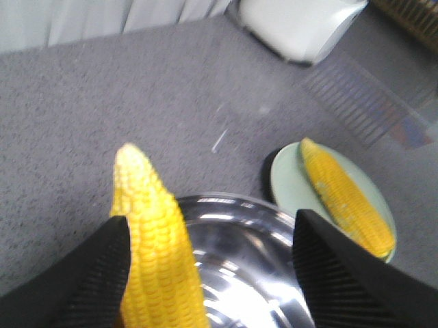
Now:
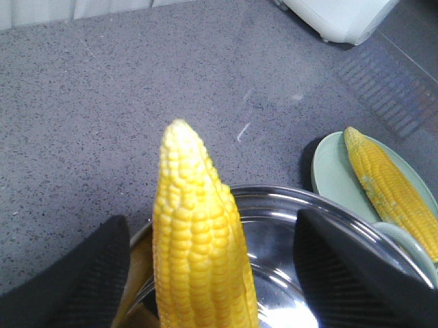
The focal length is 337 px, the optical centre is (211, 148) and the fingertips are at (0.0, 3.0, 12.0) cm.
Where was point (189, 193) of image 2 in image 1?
[137, 201]
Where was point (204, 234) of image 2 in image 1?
[150, 233]
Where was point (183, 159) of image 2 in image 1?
[131, 174]
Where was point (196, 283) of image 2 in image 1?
[145, 272]
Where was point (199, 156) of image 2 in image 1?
[145, 172]
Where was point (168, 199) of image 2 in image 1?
[121, 207]
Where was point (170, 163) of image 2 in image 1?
[121, 178]
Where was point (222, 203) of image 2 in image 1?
[165, 208]
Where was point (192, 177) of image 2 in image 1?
[139, 188]
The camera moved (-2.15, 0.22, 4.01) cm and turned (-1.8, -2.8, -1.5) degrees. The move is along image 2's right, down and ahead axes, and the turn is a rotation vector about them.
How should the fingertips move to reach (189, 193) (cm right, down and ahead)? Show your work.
Match in image 1: (137, 201)
Lens distortion: small
Corrected for the turn = (137, 201) rotated by (1.8, 2.8, 1.5) degrees = (153, 188)
Shift in x = 153 − 189 = -36 px
Pixels from centre = 153 − 211 = -58 px
Depth = (focal length × move right − pixels from centre × move ahead) / shift = (337 × (-2.15) − (-58) × 4.01) / (-36) = (-724.55 − (-232.58)) / (-36) = -491.97 / (-36) = 13.7 cm
Right of the camera = (x − centre x) × depth / focal length = (189 − 211) × 13.7 / 337 = -0.9 cm
Down from the camera = (y − centre y) × depth / focal length = (193 − 148) × 13.7 / 337 = 1.8 cm
Offset = (right, down, depth) − fingertips = (-0.9, 1.8, 13.7) − (0.0, 3.0, 12.0) = (-0.9, -1.2, 1.7) cm
If I closed now, would that point be between the fingertips? no
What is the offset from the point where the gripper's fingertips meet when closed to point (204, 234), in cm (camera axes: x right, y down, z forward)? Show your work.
Match in image 1: (150, 233)
Lens distortion: small
Corrected for the turn = (150, 233) rotated by (1.8, 2.8, 1.5) degrees = (165, 220)
Shift in x = 165 − 204 = -39 px
Pixels from centre = 165 − 211 = -46 px
Depth = (focal length × move right − pixels from centre × move ahead) / shift = (337 × (-2.15) − (-46) × 4.01) / (-39) = (-724.55 − (-184.46)) / (-39) = -540.09 / (-39) = 13.8 cm
Right of the camera = (x − centre x) × depth / focal length = (204 − 211) × 13.8 / 337 = -0.3 cm
Down from the camera = (y − centre y) × depth / focal length = (234 − 148) × 13.8 / 337 = 3.5 cm
Offset = (right, down, depth) − fingertips = (-0.3, 3.5, 13.8) − (0.0, 3.0, 12.0) = (-0.3, 0.5, 1.8) cm
If I closed now, would that point be between the fingertips? no
